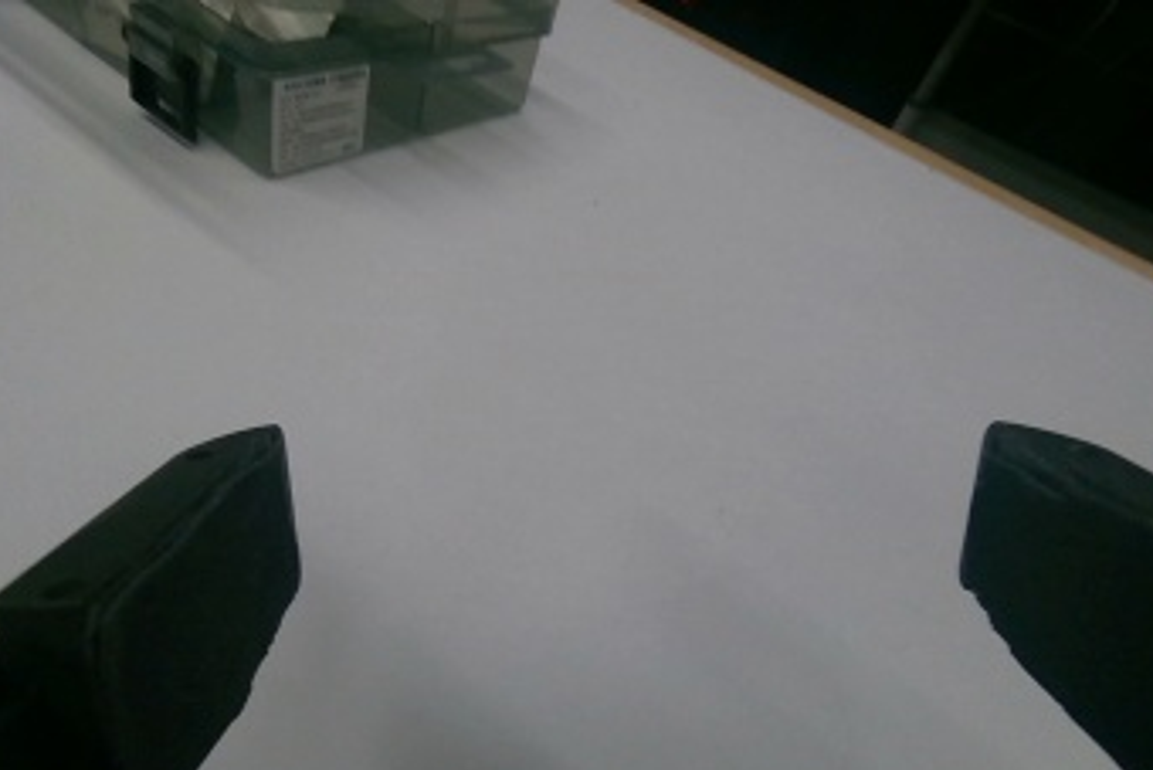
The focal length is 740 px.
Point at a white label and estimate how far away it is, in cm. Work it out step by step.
Location: (320, 100)
Opposite edges: (320, 72), (320, 161)
Size in the image = 161 - 72 = 89 px
Physical size ~ 2.7 cm
Distance = focal length * physical size / size in the image = 740 * 2.7 / 89 = 22.4 cm
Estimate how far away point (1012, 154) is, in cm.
148.4
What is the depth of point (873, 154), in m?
0.387
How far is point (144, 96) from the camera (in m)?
0.223
